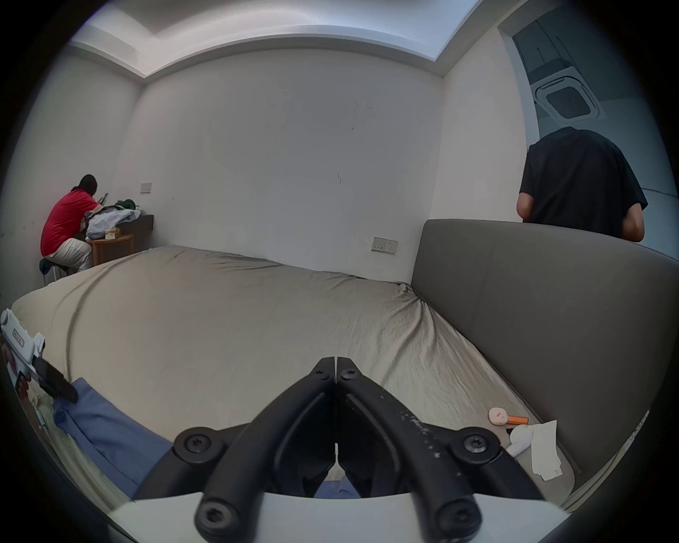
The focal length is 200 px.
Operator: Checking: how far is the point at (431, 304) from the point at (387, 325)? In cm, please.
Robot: approximately 42.8 centimetres
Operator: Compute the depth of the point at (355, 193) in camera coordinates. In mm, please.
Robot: approximately 1288 millimetres
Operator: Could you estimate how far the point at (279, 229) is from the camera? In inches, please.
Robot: approximately 52.5 inches
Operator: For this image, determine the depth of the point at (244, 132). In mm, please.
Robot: approximately 1142 millimetres
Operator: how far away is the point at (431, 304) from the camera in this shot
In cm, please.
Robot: approximately 103.5 centimetres
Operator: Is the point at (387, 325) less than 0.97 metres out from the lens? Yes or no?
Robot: yes
